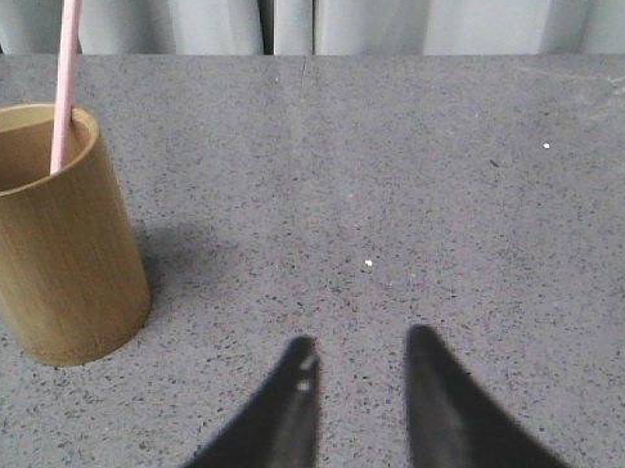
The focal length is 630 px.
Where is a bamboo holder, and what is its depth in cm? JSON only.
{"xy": [48, 243], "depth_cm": 30.6}
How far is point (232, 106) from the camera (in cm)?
58.7
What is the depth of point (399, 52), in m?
0.695
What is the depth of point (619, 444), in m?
0.332
